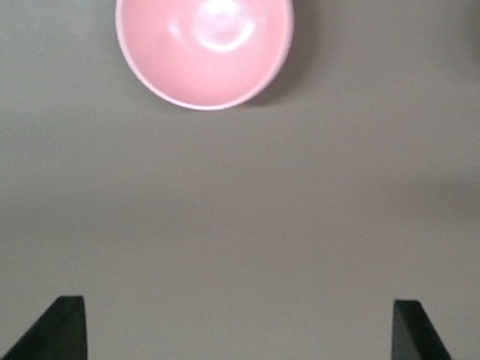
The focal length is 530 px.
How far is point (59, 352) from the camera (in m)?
0.132
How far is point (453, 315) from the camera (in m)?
0.465
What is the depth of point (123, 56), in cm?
47.0
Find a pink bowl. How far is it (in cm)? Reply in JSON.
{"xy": [203, 14], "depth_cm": 43.8}
